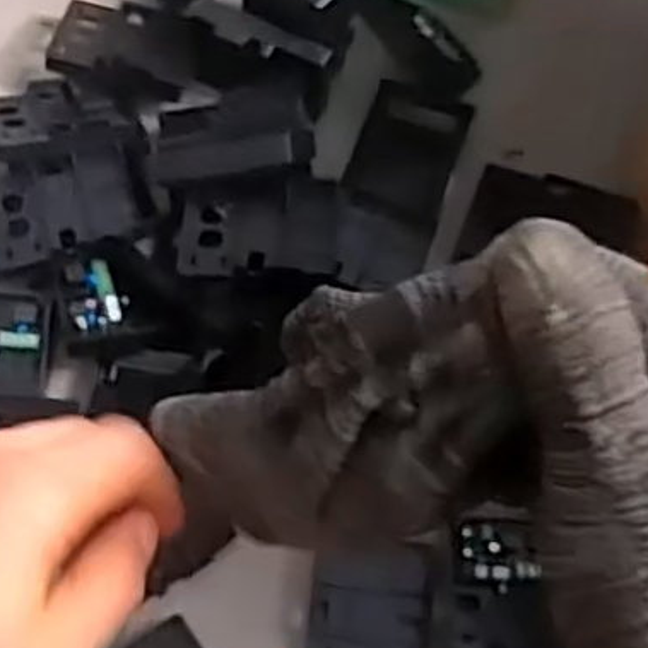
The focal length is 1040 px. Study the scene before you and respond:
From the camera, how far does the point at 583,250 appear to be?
0.867ft

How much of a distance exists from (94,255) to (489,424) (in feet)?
1.985

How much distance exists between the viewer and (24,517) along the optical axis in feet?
0.890

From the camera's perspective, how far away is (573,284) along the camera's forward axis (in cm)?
25.5

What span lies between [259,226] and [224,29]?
0.181m

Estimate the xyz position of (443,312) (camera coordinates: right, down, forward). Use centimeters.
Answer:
(3.0, -0.3, 27.4)

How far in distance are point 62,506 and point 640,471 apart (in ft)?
0.485

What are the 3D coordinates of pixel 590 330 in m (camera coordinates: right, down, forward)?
(0.060, 0.002, 0.249)

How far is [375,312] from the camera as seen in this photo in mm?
279

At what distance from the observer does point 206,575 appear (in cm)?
76.7

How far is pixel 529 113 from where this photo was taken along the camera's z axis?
936mm

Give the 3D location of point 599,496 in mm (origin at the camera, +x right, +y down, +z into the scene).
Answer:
(63, 40, 250)

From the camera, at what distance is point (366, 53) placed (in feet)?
3.067

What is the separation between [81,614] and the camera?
28.6 centimetres

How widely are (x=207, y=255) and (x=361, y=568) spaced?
26.4cm

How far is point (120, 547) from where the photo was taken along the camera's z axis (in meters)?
0.310
